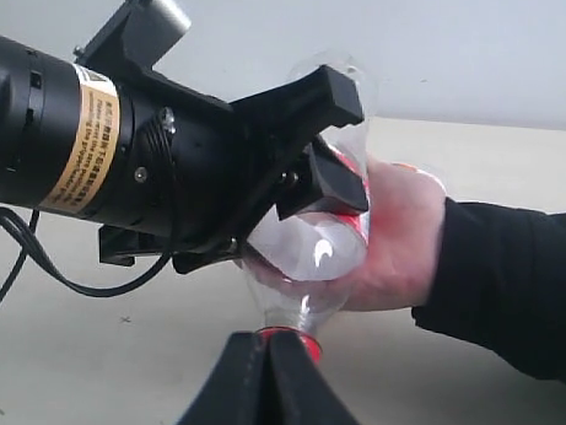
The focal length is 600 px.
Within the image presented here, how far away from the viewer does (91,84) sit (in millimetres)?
225

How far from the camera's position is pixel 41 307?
49.8cm

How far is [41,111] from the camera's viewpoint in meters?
0.206

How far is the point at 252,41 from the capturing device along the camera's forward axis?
2.475 ft

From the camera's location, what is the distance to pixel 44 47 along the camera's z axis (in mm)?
851

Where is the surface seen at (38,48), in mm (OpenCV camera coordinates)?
(-348, -233, 854)

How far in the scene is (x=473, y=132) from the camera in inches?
27.31

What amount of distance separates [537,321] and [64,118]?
244 millimetres

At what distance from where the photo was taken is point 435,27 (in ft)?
2.227

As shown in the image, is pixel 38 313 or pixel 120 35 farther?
pixel 38 313

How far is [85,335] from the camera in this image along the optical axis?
0.467m

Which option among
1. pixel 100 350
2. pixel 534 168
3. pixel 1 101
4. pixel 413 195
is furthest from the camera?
pixel 534 168

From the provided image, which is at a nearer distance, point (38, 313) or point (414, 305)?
point (414, 305)

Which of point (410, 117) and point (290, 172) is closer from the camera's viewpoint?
point (290, 172)

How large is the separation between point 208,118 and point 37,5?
0.679m

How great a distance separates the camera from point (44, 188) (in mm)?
218

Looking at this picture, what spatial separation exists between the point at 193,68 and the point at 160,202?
0.591m

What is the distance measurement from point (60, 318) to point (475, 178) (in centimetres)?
41.1

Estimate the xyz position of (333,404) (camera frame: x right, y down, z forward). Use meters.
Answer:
(0.007, 0.028, 0.089)

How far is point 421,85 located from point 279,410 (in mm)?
679

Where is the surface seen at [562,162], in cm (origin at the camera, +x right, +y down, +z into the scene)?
(28.3, -5.0, 62.8)

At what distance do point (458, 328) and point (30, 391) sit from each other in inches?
11.67

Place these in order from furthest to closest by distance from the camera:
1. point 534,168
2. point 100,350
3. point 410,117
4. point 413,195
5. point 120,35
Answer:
point 410,117, point 534,168, point 100,350, point 413,195, point 120,35
